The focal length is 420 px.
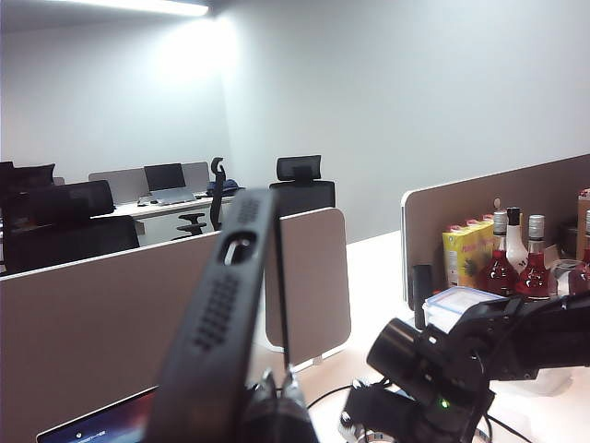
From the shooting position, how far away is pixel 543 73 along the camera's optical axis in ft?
6.784

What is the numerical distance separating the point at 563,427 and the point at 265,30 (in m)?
4.019

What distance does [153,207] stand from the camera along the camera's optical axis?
150.02 inches

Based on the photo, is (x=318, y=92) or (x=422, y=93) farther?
(x=318, y=92)

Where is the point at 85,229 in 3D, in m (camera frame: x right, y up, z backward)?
(-0.955, -0.030, -1.846)

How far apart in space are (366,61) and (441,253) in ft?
7.382

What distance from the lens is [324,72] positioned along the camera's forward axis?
3.400 meters

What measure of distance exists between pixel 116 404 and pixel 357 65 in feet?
9.764

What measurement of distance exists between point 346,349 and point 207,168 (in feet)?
12.576

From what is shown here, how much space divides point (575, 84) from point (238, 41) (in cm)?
340.7

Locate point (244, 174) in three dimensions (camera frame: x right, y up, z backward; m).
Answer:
(-0.683, 0.558, -4.906)

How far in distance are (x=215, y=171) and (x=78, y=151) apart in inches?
68.72

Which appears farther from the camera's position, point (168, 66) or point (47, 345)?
point (168, 66)

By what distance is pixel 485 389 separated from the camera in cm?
37.7

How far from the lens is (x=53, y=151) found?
4.235 metres

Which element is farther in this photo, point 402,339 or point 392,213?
point 392,213

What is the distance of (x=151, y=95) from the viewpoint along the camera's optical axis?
461.2 cm

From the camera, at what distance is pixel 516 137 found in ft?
7.331

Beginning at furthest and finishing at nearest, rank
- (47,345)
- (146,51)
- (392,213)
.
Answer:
1. (146,51)
2. (392,213)
3. (47,345)

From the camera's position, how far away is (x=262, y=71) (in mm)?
4166

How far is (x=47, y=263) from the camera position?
1.825 metres

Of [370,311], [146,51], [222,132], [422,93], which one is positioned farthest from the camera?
[222,132]

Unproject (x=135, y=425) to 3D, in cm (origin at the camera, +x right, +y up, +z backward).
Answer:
(-21.5, -26.2, -54.2)
